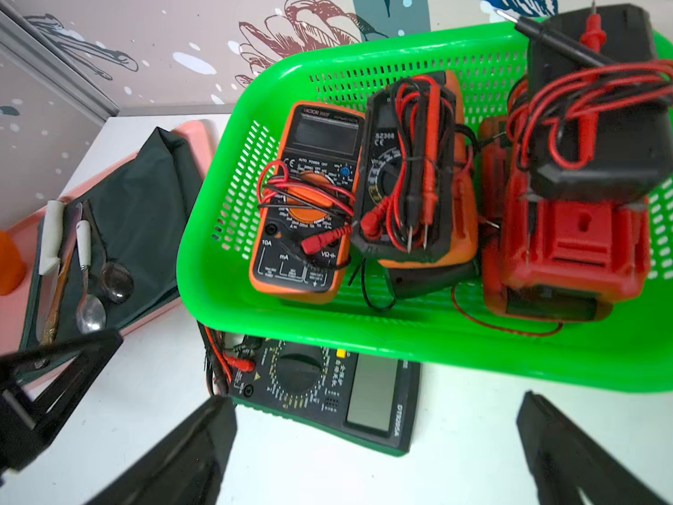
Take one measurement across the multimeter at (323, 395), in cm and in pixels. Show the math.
True size ≈ 16.5 cm
Opposite edges: (234, 381), (417, 411)
Size in the image = √((417 - 234)² + (411 - 381)²) = 185 px
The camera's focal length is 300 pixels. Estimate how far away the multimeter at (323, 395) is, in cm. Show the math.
Depth = focal length · true size / size in the image = 300 · 16.5 / 185 = 26.8 cm
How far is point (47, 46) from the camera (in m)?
0.499
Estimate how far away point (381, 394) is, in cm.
24.2
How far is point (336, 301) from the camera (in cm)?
30.1
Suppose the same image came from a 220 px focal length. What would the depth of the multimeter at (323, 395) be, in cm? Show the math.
Depth = focal length · true size / size in the image = 220 · 16.5 / 185 = 19.6 cm
